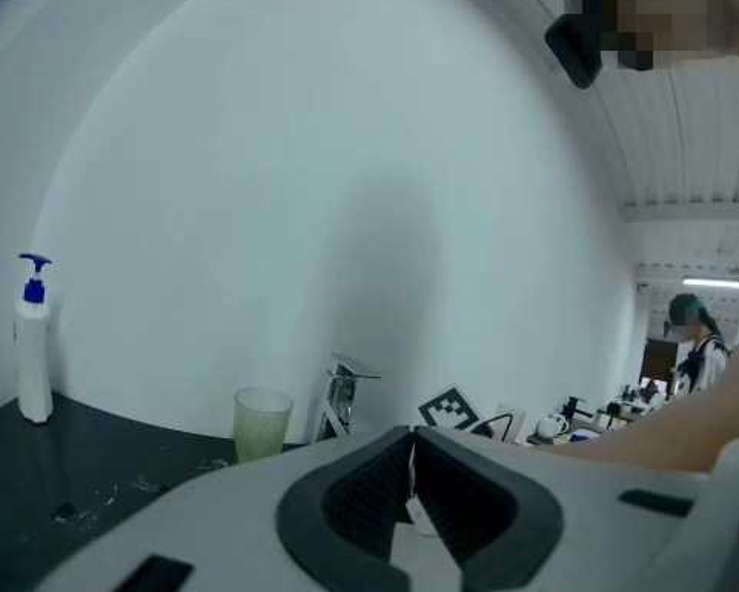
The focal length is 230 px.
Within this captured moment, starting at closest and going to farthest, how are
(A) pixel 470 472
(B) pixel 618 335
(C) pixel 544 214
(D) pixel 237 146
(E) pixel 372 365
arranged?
(A) pixel 470 472 < (D) pixel 237 146 < (E) pixel 372 365 < (C) pixel 544 214 < (B) pixel 618 335

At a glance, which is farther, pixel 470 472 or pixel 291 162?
pixel 291 162

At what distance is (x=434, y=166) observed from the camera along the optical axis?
0.465 metres

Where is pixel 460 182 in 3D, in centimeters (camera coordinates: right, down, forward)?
(20.8, -27.7, 49.8)

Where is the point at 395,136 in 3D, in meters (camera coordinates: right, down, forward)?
(0.043, -0.327, 0.424)

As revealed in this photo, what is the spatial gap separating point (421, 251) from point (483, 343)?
0.307 metres

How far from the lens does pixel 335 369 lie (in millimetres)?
335

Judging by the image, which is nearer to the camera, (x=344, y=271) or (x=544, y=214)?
(x=344, y=271)

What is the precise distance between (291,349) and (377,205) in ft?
0.964

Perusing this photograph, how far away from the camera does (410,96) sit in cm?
43.2

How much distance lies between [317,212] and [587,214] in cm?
138.4

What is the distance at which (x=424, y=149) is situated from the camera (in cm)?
45.3

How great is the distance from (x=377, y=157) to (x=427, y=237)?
7.39 inches

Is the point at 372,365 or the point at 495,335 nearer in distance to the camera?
the point at 372,365

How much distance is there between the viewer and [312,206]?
373mm

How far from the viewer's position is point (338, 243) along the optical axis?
1.291 ft

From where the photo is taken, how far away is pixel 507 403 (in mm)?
634

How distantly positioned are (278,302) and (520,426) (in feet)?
1.992

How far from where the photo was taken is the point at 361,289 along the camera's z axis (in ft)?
1.358

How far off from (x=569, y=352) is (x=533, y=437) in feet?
1.463

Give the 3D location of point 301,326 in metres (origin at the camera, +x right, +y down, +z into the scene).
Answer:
(-0.111, 0.049, 0.375)

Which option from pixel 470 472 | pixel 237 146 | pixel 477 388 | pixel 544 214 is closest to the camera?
pixel 470 472

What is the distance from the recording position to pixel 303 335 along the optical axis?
1.237ft
